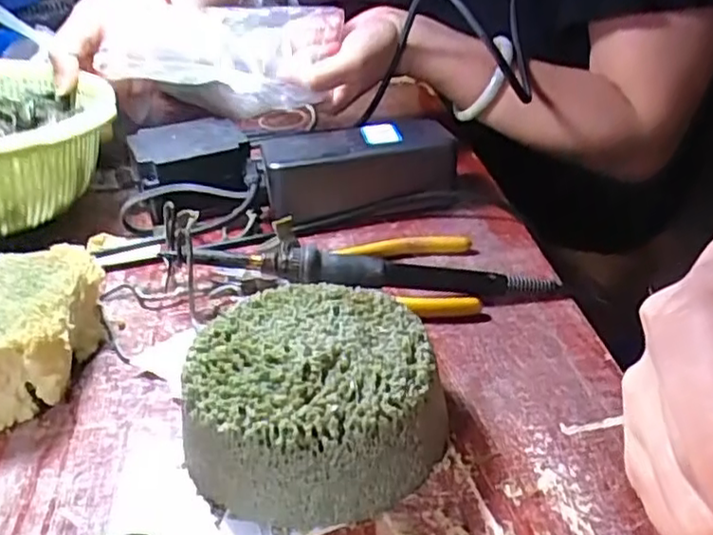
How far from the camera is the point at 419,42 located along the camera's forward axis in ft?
1.645

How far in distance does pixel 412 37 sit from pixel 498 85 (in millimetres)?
76

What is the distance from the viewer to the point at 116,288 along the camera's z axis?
0.397 metres

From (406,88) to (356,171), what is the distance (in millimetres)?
207

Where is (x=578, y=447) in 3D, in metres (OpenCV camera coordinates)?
(0.092, 0.075, 0.273)

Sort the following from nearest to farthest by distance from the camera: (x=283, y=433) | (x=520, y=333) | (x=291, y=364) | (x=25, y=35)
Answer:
(x=283, y=433) → (x=291, y=364) → (x=520, y=333) → (x=25, y=35)

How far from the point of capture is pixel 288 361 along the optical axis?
25.8 cm

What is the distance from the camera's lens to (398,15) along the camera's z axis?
19.98 inches

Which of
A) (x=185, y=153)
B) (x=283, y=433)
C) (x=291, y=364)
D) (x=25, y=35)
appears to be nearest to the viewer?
(x=283, y=433)

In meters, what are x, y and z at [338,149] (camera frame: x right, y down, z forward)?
(-0.012, -0.078, 0.434)

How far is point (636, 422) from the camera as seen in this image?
0.477 ft

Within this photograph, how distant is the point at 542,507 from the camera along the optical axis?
248 mm

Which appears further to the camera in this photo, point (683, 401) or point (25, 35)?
point (25, 35)

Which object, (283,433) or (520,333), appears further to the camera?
(520,333)

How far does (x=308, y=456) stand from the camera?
9.16 inches

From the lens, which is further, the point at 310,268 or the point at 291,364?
the point at 310,268

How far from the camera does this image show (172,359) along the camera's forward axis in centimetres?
33.6

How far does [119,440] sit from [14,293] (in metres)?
0.093

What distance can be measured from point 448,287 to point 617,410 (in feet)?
0.367

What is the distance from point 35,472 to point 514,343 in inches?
8.94

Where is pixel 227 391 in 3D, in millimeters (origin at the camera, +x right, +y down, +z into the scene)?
(-49, 47, 249)

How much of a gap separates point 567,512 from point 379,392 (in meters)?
0.083

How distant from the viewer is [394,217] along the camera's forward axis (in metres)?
0.453
